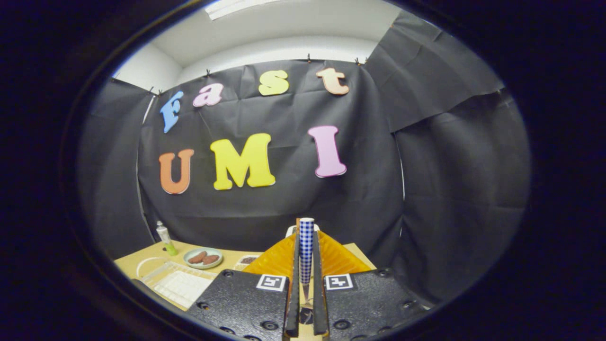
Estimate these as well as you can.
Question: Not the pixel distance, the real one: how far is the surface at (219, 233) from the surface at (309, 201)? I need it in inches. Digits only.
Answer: 21.9

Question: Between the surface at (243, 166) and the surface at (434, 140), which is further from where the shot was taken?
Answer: surface at (243, 166)

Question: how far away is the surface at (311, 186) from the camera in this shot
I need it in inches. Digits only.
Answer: 30.5

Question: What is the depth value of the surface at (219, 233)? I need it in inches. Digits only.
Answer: 27.2

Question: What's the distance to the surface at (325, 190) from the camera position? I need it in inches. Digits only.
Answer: 31.1

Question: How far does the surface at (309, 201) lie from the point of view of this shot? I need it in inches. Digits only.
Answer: 30.4

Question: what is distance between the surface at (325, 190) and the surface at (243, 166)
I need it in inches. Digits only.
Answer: 18.0

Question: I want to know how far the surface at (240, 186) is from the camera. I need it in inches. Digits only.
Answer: 29.0

